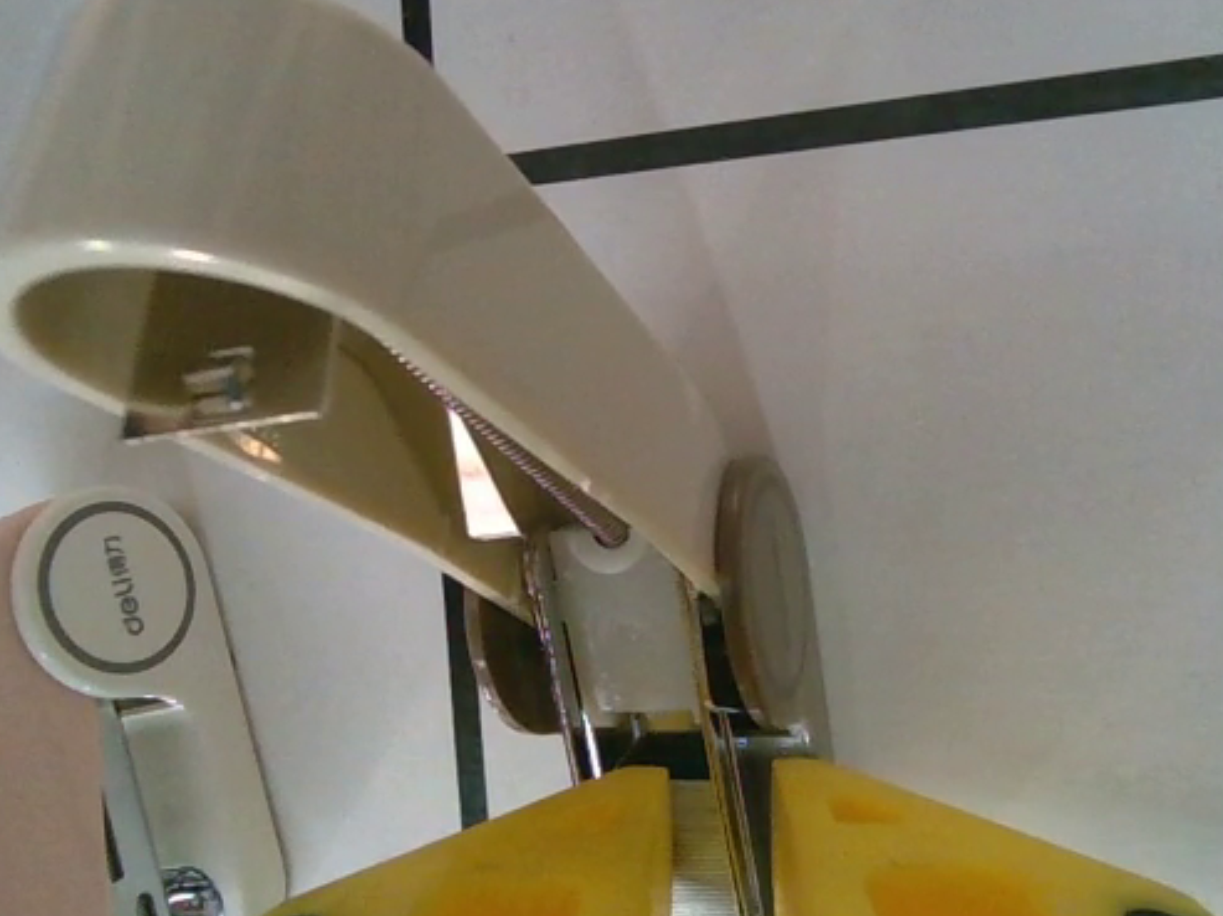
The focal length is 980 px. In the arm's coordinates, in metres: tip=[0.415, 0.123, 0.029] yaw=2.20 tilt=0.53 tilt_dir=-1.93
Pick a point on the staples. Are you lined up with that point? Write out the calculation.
Staples: pixel (705, 909)
Going straight down, the gripper lands at: (720, 814)
Gap right in the picture ≈ -0.002 m
Gap up in the picture ≈ -0.010 m
Picture right, in the arm's axes = (cos(yaw), sin(yaw)) = (cos(2.20), sin(2.20)) = (-0.589, 0.808)
Picture up, in the arm's axes = (-sin(yaw), cos(yaw)) = (-0.808, -0.589)
Move = gap right * picture right + gap up * picture up = -0.002 * (-0.589, 0.808) + (-0.010) * (-0.808, -0.589) = (0.009, 0.004) m
New position = tip + move = (0.415, 0.123) + (0.009, 0.004) = (0.424, 0.127) m
Length of the move = sqrt(0.009^2 + 0.004^2) = 0.010 m
Lined up (within 0.02 m)? 0.010 < 0.02, so yes
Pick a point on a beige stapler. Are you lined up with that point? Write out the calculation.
Beige stapler: pixel (403, 222)
Going straight down, the gripper lands at: (720, 814)
Gap right in the picture ≈ 0.000 m
Gap up in the picture ≈ 0.047 m
Picture right, in the arm's axes = (cos(yaw), sin(yaw)) = (cos(2.20), sin(2.20)) = (-0.589, 0.808)
Picture up, in the arm's axes = (-sin(yaw), cos(yaw)) = (-0.808, -0.589)
Move = gap right * picture right + gap up * picture up = 0.000 * (-0.589, 0.808) + 0.047 * (-0.808, -0.589) = (-0.038, -0.028) m
New position = tip + move = (0.415, 0.123) + (-0.038, -0.028) = (0.377, 0.095) m
Length of the move = sqrt((-0.038)^2 + (-0.028)^2) = 0.047 m
Lined up (within 0.02 m)? 0.047 >= 0.02, so no
